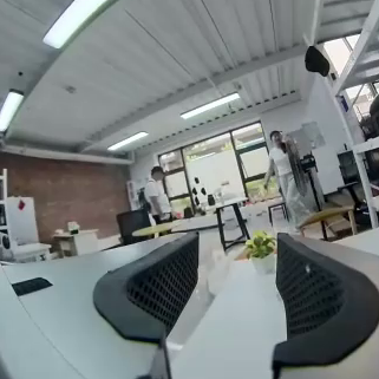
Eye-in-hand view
Q: What's the front-to-back distance from point [324, 73] to point [156, 162], relative to the camera? In meters, please. Number only.
A: 4.63
Q: From the camera's point of view, which is nearer: point [203, 183] or point [293, 161]?
A: point [293, 161]
Q: Need depth of point [242, 146] from the camera. In meters, please. Number only.
A: 4.36
Q: Can you tell me whether point [167, 113] or point [253, 44] is closer to the camera?
A: point [253, 44]
Q: Can you measure point [242, 146] to point [167, 113]? In meters, please. Number only.
A: 2.07
